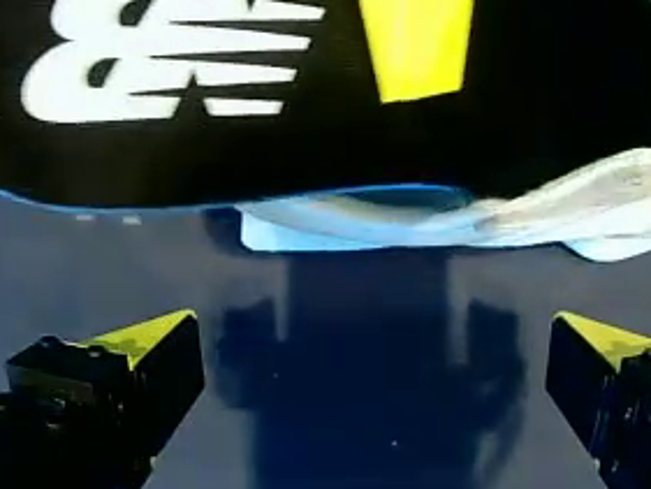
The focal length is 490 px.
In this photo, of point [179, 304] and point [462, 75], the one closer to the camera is point [462, 75].
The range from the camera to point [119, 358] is 8.4 cm.
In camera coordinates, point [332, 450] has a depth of 21.6 cm.
